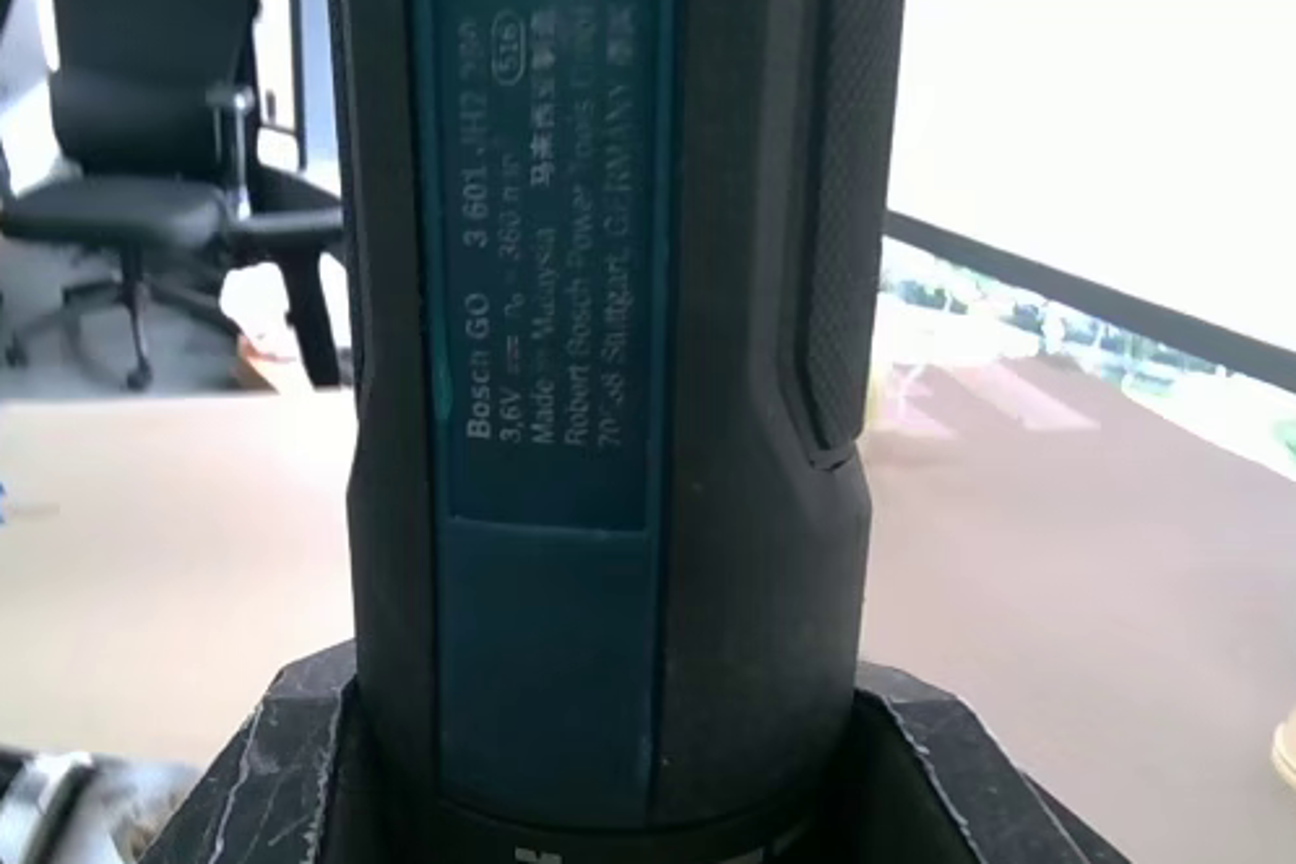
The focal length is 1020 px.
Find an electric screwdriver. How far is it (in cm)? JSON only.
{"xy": [612, 506], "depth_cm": 6.4}
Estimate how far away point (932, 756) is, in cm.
7.0
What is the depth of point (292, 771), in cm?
7.0
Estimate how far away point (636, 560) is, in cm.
6.5
